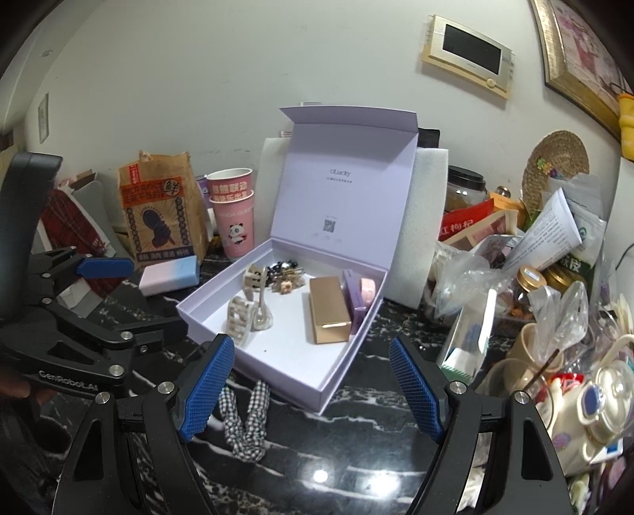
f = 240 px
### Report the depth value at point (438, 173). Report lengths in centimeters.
29.6 centimeters

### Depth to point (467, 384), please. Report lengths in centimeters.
19.3 centimeters

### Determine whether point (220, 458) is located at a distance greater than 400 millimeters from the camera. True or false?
False

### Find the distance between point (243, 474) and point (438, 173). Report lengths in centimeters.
44.1 centimeters

